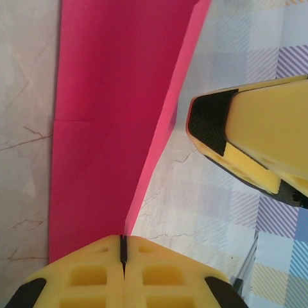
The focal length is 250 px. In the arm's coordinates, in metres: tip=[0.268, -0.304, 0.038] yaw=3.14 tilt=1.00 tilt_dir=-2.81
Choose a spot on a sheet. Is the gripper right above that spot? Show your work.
Sheet: at (113, 115)
Going straight down, the gripper lands at: (82, 234)
Gap right in the picture: about 0.001 m
Gap up in the picture: about 0.049 m
Picture right, in the arm's axes = (cos(yaw), sin(yaw)) = (cos(3.14), sin(3.14)) = (-1.000, 0.002)
Picture up, in the arm's axes = (-sin(yaw), cos(yaw)) = (-0.002, -1.000)
Move = gap right * picture right + gap up * picture up = 0.001 * (-1.000, 0.002) + 0.049 * (-0.002, -1.000) = (-0.001, -0.049) m
New position = tip + move = (0.268, -0.304) + (-0.001, -0.049) = (0.267, -0.353) m
Length of the move = sqrt((-0.001)^2 + (-0.049)^2) = 0.049 m
Lined up (within 0.02 m)? 0.049 >= 0.02, so no
